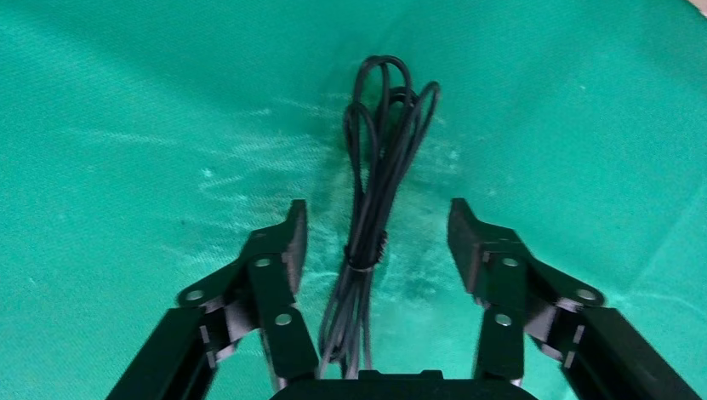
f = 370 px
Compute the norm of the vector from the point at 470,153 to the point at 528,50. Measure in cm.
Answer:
5.2 centimeters
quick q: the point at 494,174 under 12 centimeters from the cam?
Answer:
no
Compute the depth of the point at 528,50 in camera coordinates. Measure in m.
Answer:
0.164 meters
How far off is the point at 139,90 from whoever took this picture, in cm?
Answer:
14.1 centimeters
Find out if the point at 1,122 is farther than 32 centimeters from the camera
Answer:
no
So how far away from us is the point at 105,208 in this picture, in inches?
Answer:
5.9 inches
